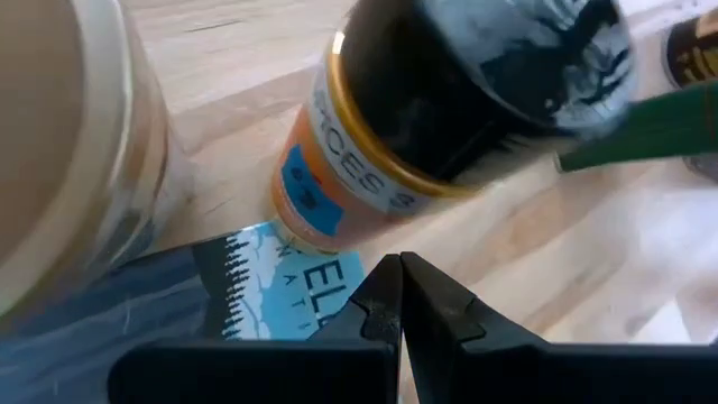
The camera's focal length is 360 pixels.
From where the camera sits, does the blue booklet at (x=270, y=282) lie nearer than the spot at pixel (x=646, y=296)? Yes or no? yes
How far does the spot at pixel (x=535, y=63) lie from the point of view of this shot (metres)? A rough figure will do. Looks like 0.05 metres.
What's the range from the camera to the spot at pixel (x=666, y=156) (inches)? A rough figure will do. That's 6 inches.
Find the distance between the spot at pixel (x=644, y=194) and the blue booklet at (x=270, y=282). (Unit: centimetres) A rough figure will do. Best guess: 25 centimetres.
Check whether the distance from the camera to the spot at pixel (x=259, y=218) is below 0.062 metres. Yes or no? no
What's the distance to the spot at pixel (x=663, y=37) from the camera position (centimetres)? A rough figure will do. I'd estimate 25 centimetres.
